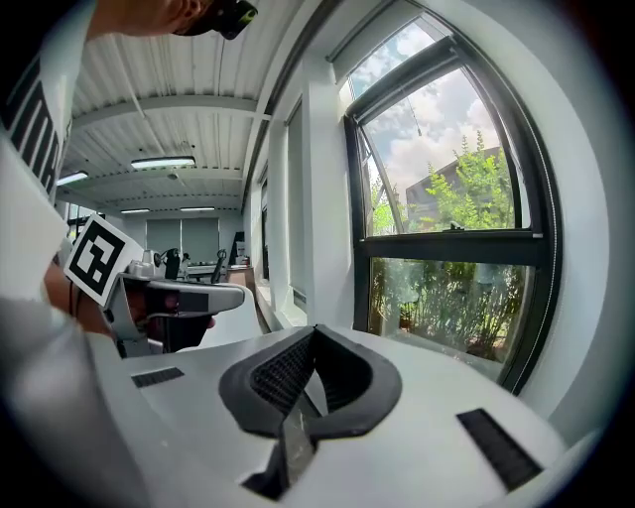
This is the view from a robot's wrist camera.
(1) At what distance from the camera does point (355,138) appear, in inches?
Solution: Point (355,138) sits about 27.5in away.
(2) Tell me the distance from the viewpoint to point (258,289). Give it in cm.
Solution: The camera is 230.0cm from point (258,289).
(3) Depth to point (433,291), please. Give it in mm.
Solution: That's 549mm.
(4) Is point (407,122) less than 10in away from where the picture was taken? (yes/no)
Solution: no
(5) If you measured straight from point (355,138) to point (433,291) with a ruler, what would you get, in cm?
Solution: I get 86.0cm.
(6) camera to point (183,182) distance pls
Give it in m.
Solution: 2.701m or so.
